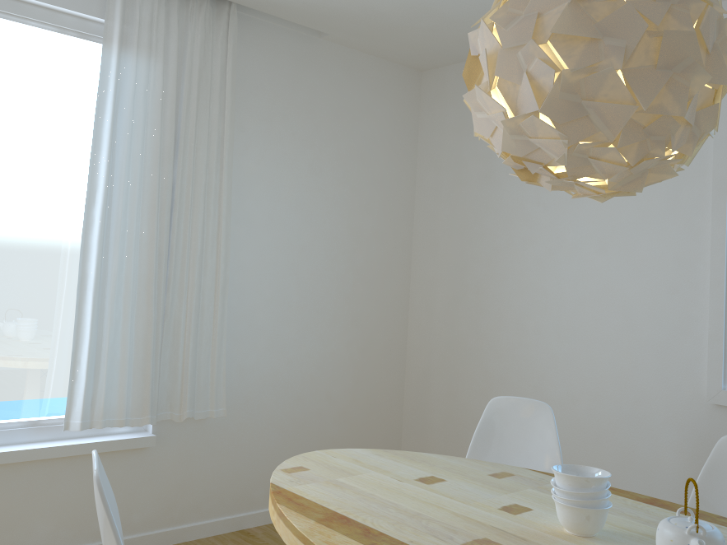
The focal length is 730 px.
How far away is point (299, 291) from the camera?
13.4 feet

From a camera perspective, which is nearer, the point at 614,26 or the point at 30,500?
the point at 614,26

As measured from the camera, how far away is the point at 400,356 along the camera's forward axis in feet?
15.2

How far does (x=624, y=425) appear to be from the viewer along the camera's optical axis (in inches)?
140

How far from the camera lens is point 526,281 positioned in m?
4.01

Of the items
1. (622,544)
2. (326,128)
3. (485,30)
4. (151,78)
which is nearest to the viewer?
(485,30)

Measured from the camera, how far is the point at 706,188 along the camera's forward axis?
3.31m

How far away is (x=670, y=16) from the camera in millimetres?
1536

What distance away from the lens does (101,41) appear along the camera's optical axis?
3.35 m

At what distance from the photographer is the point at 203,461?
3730 mm

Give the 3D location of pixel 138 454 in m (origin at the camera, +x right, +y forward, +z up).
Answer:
(-1.06, 3.49, -0.86)

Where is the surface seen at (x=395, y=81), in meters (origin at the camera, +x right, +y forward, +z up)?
(0.20, 4.52, 1.20)

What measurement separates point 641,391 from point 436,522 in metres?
1.90

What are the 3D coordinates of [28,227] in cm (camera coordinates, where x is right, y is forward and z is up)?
(-148, 319, 20)

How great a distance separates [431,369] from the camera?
4509 millimetres

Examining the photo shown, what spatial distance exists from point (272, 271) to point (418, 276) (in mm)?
1069

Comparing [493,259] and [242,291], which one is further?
[493,259]

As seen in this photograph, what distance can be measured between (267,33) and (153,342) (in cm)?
175

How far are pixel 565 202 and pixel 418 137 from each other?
1.20 metres

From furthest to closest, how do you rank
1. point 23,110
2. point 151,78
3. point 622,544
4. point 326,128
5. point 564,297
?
point 326,128 → point 564,297 → point 151,78 → point 23,110 → point 622,544

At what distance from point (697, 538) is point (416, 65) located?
346 centimetres

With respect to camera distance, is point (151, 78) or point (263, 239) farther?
point (263, 239)

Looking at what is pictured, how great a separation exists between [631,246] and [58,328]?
272cm
